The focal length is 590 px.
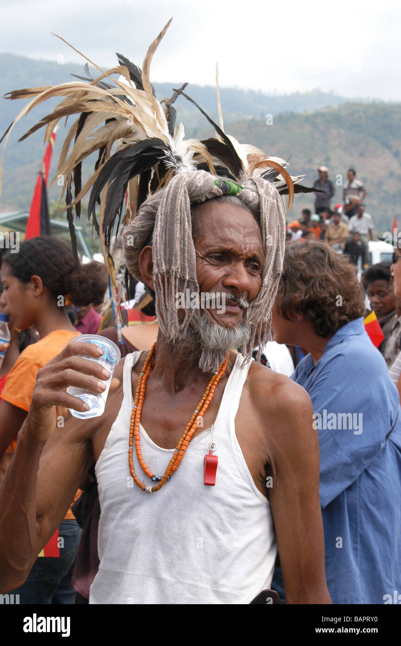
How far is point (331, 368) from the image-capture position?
2611 mm

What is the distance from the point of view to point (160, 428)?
188 centimetres

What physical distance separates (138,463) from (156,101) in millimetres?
1327

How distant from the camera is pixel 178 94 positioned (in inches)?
95.3

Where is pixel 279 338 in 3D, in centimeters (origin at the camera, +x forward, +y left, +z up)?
(311, -42, -8)

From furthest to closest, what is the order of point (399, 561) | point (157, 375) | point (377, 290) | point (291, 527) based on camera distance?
point (377, 290), point (399, 561), point (157, 375), point (291, 527)

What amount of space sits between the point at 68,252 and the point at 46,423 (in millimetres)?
1838

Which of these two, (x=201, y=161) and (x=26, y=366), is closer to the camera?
(x=201, y=161)

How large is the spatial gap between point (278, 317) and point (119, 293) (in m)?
0.86

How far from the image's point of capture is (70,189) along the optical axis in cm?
234

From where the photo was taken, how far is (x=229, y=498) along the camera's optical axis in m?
1.71

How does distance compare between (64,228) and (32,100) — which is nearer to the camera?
(32,100)

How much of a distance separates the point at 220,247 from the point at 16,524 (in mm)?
1054

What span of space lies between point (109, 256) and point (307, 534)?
4.14 feet

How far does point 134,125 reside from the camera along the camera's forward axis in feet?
7.18

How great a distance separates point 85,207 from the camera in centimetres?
1836

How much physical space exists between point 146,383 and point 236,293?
452 millimetres

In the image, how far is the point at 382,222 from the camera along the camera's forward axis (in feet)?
252

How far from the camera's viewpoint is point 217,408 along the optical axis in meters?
1.86

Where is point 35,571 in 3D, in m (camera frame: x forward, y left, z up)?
(3.12, 0.88, -1.32)

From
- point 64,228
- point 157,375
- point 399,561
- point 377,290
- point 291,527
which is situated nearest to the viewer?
point 291,527

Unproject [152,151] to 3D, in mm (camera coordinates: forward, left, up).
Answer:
(2145, 176, 627)

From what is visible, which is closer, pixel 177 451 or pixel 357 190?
pixel 177 451
